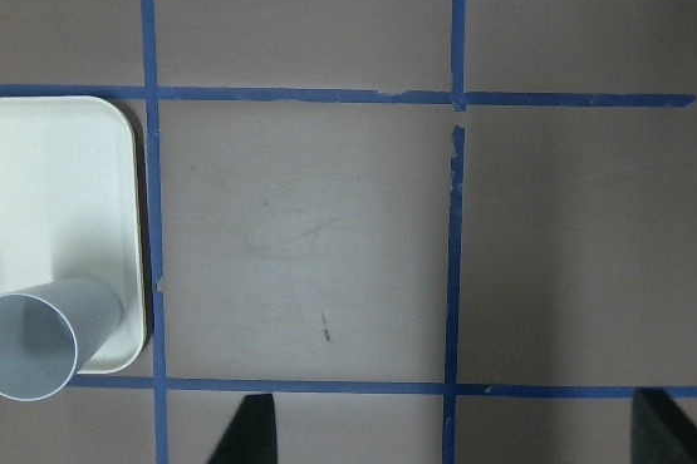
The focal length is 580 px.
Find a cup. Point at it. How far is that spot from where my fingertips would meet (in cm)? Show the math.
Where the fingertips would meet: at (450, 403), depth: about 16.0 cm
Cup: at (48, 340), depth: about 45.6 cm
Forward = object depth - fingertip depth = 45.6 - 16.0 = 29.6 cm
Right of the fingertips: about -29.3 cm
Down from the fingertips: about 5.7 cm
Total distance = sqrt(forward^2 + right^2 + down^2) = sqrt(29.6^2 + (-29.3)^2 + 5.7^2) = 42.0 cm
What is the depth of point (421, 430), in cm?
49.1
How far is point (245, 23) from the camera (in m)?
0.449
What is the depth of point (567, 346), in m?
0.482
